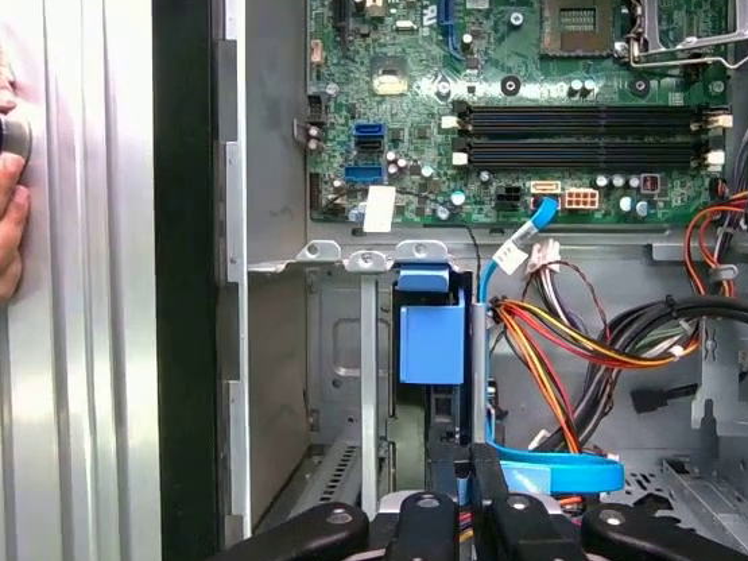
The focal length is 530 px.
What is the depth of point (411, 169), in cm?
31.3
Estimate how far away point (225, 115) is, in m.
0.167
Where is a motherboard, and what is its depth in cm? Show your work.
Location: (483, 84)
Edges: (309, 78), (727, 78)
Size in pixels = 727 − 309 = 418 px
True size ≈ 24.2 cm
Depth = focal length × true size / size in pixels = 530 × 24.2 / 418 = 30.7 cm
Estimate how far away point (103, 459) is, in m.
0.351
